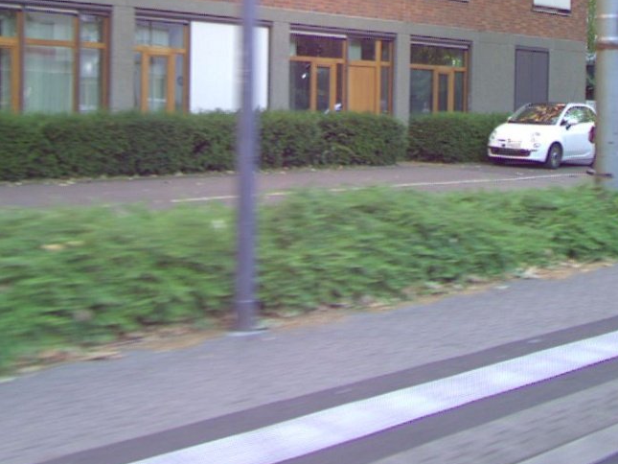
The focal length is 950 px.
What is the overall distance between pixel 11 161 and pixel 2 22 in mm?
3427

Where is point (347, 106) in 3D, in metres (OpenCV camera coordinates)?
(0.86, -2.70, 21.24)

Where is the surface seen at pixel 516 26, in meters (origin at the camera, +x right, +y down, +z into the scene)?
(5.85, -5.57, 26.67)

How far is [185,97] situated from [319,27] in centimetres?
405

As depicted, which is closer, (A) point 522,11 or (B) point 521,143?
(B) point 521,143

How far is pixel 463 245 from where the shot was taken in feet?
22.3

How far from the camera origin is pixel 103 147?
1580 centimetres

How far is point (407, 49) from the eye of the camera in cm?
2359

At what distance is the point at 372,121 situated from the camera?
66.0 ft

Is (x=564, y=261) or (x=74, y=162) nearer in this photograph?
(x=564, y=261)

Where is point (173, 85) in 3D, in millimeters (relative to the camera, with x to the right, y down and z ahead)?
(-2760, -2874, 19155)

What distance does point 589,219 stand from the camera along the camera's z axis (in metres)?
7.81

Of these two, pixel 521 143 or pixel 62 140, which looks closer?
pixel 62 140

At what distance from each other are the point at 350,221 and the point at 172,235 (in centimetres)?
137

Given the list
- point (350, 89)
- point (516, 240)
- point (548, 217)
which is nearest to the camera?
point (516, 240)

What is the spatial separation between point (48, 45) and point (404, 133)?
7.92 metres

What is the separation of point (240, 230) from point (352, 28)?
16.9 meters

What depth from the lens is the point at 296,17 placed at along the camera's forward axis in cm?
2096

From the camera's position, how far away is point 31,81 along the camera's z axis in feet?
56.7

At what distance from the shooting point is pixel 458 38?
82.4 ft

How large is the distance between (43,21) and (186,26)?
309 cm

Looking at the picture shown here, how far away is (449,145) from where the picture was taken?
873 inches

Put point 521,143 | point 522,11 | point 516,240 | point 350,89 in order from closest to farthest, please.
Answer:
point 516,240 < point 521,143 < point 350,89 < point 522,11
